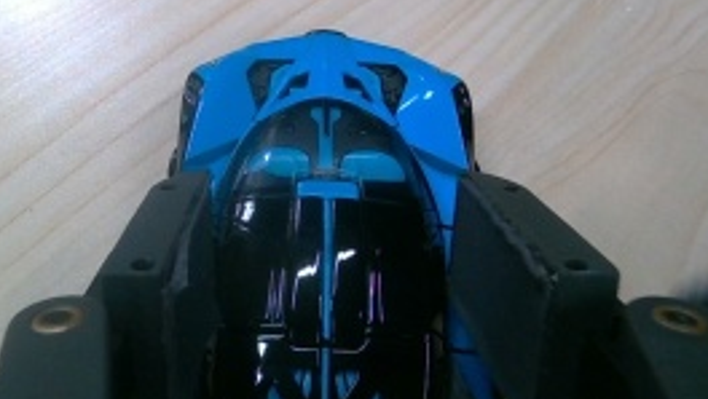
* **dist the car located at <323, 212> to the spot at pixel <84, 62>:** 109 mm.
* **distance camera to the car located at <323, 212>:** 93 mm.
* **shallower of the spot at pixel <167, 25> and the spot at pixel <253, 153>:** The spot at pixel <253, 153>.
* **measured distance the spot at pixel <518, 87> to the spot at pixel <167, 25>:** 107 mm.
